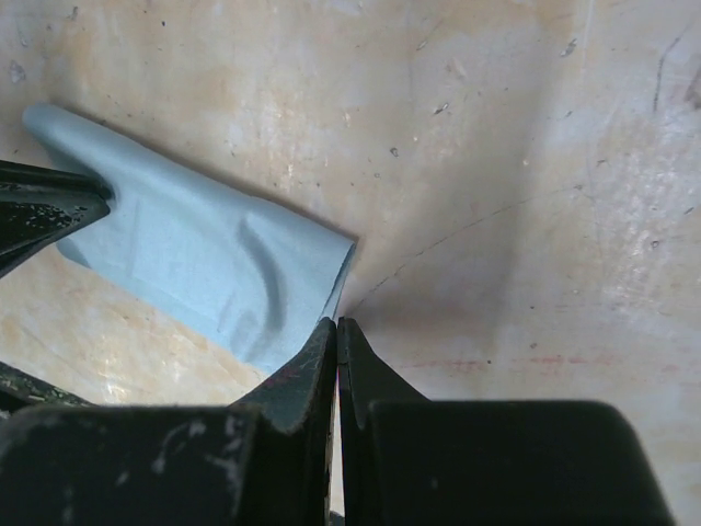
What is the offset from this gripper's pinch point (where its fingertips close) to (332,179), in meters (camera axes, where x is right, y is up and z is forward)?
(-0.002, 0.048, -0.012)

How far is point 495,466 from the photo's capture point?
3.1cm

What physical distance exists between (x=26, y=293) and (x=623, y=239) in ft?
0.876

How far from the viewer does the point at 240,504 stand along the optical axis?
3.0cm

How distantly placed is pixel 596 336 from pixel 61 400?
0.309 meters

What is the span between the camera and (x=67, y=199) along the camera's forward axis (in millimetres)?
158

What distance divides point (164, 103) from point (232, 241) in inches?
2.18

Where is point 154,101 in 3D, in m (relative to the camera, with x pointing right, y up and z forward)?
(-0.070, 0.060, 0.153)

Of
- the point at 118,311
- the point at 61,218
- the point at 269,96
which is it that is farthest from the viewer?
the point at 118,311

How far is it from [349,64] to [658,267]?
10.1cm

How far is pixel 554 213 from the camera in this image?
116 mm

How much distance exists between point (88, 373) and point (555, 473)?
0.251 metres

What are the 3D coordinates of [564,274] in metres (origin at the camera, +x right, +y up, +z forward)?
(0.060, -0.002, 0.120)

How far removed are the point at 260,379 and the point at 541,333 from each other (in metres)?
0.111

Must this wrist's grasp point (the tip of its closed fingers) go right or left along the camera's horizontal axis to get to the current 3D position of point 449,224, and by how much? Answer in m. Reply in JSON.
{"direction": "right", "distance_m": 0.033}

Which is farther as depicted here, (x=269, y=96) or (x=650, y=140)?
(x=269, y=96)

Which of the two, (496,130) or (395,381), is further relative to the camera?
(496,130)

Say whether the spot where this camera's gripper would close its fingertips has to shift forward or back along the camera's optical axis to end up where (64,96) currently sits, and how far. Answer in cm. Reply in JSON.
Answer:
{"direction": "forward", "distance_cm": 2.0}

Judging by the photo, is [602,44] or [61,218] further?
[61,218]

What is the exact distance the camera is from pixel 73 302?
21.0cm

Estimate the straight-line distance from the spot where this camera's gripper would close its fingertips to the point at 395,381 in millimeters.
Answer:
62

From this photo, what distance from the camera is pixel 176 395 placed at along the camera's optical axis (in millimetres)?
202

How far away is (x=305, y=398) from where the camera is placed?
3.12 inches

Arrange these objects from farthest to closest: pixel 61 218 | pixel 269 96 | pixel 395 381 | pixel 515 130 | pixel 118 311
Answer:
pixel 118 311
pixel 61 218
pixel 269 96
pixel 515 130
pixel 395 381

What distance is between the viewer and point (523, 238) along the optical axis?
0.121 meters

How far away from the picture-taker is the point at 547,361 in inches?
5.12

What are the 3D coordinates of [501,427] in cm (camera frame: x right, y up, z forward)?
(1.2, -1.2, 3.3)
